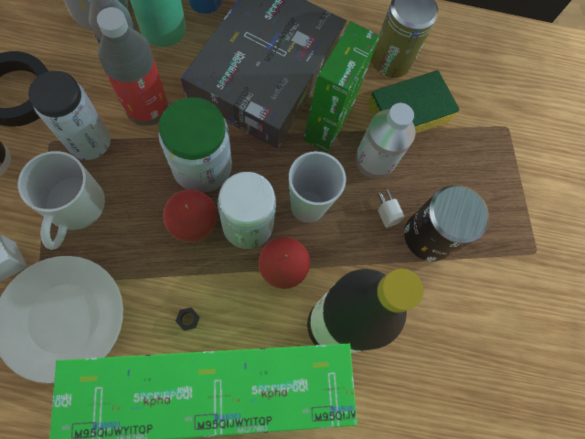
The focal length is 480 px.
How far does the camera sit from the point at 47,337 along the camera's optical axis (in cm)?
59.9

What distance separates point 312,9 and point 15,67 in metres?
0.441

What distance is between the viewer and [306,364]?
0.335m

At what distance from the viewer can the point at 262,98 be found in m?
0.658

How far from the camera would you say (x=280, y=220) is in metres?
0.672

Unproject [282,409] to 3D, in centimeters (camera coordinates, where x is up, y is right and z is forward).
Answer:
(-12.8, -0.6, 32.5)

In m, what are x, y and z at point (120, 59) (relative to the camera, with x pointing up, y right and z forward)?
(0.186, -0.201, 0.563)

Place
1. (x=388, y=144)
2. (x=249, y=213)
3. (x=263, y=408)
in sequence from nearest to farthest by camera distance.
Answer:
1. (x=263, y=408)
2. (x=249, y=213)
3. (x=388, y=144)

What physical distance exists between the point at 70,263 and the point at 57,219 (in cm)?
6.1

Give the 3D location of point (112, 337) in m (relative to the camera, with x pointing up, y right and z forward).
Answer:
(-0.145, -0.220, 0.591)

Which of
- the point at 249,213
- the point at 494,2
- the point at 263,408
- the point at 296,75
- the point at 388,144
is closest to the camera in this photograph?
the point at 263,408

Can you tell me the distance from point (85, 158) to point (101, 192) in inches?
2.33

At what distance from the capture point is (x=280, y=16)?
0.701 m

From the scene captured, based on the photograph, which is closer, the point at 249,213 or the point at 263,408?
the point at 263,408

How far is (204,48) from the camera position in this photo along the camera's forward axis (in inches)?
26.55

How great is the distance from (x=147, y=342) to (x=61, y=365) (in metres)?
0.296

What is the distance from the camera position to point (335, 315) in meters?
0.444

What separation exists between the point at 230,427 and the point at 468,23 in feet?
2.445

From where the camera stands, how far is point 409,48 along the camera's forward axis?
0.683 metres

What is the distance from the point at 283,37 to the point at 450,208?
1.106 feet

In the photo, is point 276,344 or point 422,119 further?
point 422,119

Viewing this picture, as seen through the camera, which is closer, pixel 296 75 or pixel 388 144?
pixel 388 144

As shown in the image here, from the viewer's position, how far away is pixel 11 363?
0.573 meters
